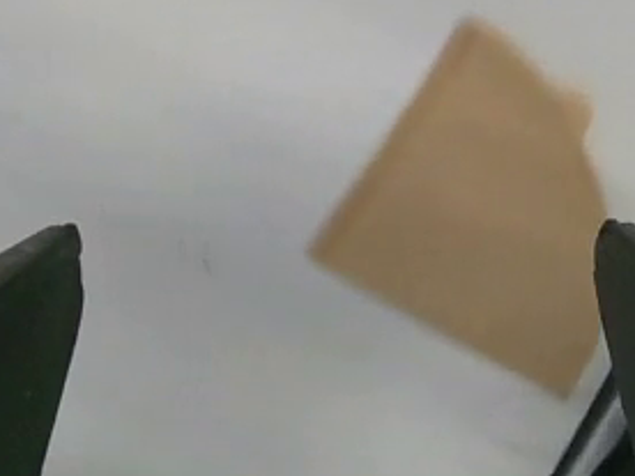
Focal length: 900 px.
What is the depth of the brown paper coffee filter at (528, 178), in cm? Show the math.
Physical size ≈ 11.0 cm
Edge pixels: (434, 327), (583, 94)
Size in pixels = √((583 - 434)² + (327 - 94)²) = 277 px
Distance from the camera = focal length × physical size / size in pixels = 900 × 11.0 / 277 = 35.7 cm
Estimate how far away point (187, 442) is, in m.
0.400
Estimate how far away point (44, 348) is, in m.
0.129
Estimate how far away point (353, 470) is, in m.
0.388
